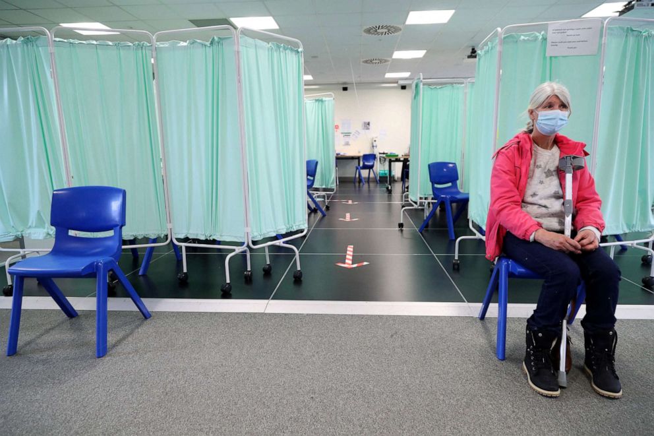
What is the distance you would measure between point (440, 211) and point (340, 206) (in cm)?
169

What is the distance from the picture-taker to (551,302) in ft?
5.31

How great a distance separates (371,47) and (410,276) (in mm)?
5572

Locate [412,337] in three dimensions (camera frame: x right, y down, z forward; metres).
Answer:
(0.46, 0.64, 2.04)

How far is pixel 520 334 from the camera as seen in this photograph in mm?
2055

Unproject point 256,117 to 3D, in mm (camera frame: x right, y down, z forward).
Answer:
(-517, -735, 2762)

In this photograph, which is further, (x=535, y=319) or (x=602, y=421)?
(x=535, y=319)

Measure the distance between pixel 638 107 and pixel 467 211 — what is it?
3.33 meters

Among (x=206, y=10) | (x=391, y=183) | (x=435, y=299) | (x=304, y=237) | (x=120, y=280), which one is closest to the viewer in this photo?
(x=120, y=280)

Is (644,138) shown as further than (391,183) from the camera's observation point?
No

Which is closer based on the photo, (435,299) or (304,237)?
(435,299)

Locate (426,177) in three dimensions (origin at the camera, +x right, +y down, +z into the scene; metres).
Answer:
(1.40, -0.57, 5.32)

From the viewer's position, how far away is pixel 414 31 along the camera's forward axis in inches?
249

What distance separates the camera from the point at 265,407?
1.52 m

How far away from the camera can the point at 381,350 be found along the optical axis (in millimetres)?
1914

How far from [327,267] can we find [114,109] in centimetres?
207

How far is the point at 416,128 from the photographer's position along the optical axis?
4.97 meters

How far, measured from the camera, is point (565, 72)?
2582 millimetres

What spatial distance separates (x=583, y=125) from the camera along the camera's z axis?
263 centimetres

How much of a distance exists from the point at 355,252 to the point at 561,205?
2119mm

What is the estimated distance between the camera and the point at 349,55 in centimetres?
779

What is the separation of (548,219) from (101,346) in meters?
2.28

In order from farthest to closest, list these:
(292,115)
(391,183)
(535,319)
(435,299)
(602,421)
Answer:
(391,183) → (292,115) → (435,299) → (535,319) → (602,421)
